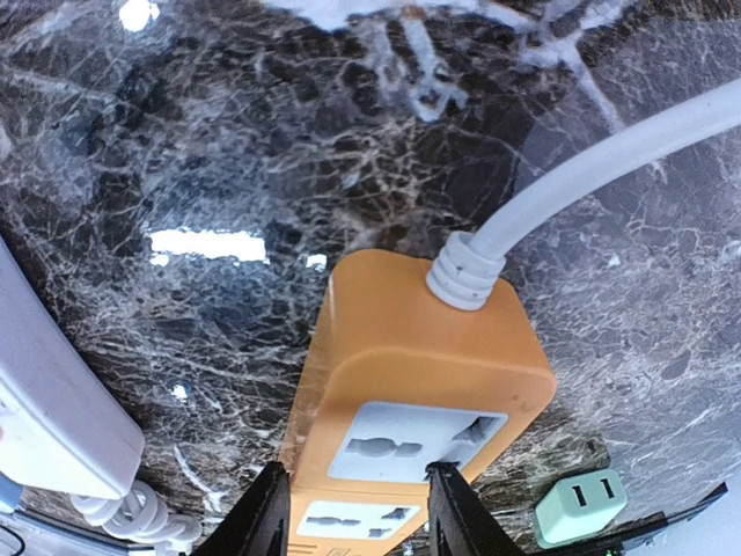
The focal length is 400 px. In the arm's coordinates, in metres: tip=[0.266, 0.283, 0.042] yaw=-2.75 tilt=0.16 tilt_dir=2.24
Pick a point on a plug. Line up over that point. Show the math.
Plug: at (577, 509)
Going straight down, the gripper lands at: (360, 480)
Gap right in the picture ~ 0.108 m
Gap up in the picture ~ -0.086 m
Picture right, in the arm's axes = (cos(yaw), sin(yaw)) = (cos(-2.75), sin(-2.75)) = (-0.924, -0.382)
Picture up, in the arm's axes = (-sin(yaw), cos(yaw)) = (0.382, -0.924)
Move = gap right * picture right + gap up * picture up = 0.108 * (-0.924, -0.382) + (-0.086) * (0.382, -0.924) = (-0.133, 0.038) m
New position = tip + move = (0.266, 0.283) + (-0.133, 0.038) = (0.133, 0.321) m
Length of the move = sqrt((-0.133)**2 + 0.038**2) = 0.138 m
Already lined up (within 0.02 m)? 0.138 >= 0.02, so no
